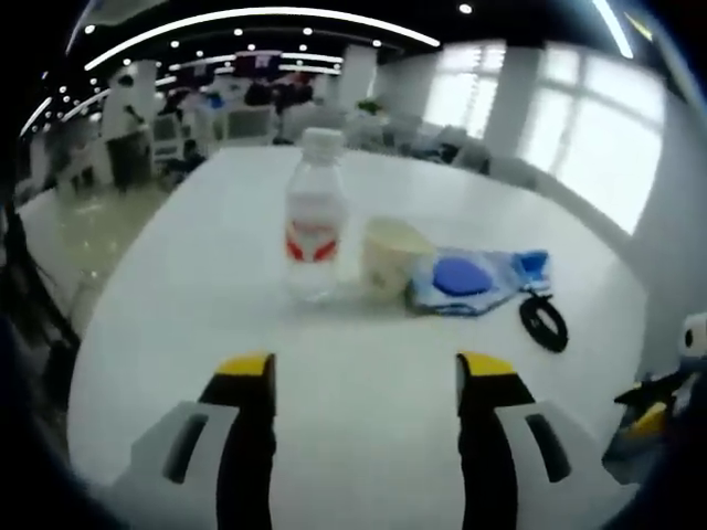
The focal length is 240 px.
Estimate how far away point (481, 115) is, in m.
2.584
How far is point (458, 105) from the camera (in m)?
2.939
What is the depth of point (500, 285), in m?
0.334
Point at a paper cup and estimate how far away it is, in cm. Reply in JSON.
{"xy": [393, 243], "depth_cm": 23.0}
